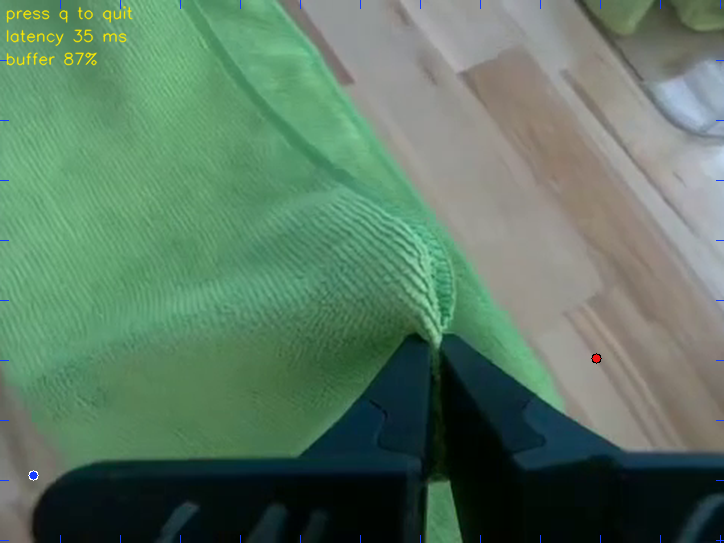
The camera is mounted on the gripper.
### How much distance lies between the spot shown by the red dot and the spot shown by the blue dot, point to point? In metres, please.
0.213 m

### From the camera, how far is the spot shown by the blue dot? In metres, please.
0.176 m

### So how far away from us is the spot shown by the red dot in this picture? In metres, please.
0.192 m

